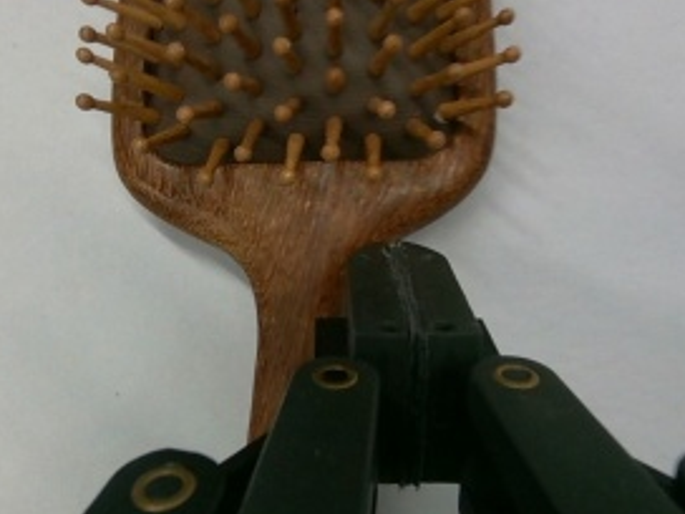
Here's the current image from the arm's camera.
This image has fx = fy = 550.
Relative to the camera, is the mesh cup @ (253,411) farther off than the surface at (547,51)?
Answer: Not in this picture
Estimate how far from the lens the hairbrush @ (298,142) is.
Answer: About 9.4 centimeters
